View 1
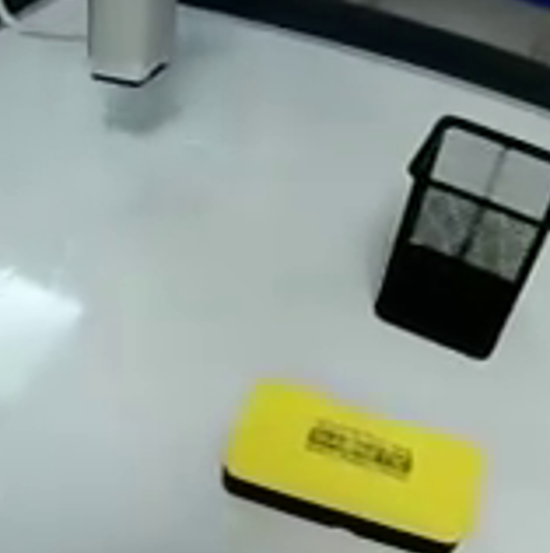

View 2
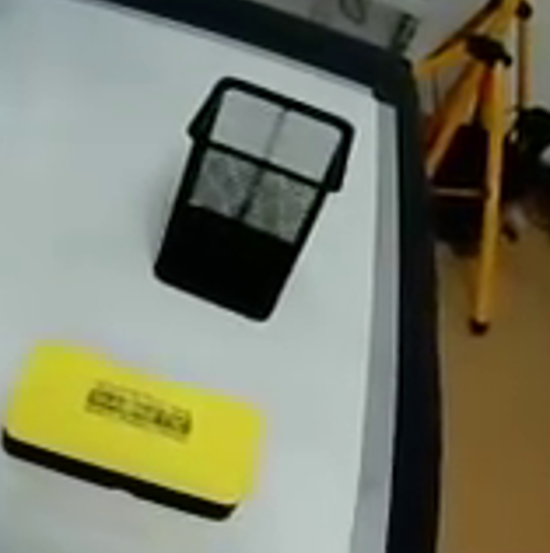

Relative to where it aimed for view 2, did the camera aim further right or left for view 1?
left
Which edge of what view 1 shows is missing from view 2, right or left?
left
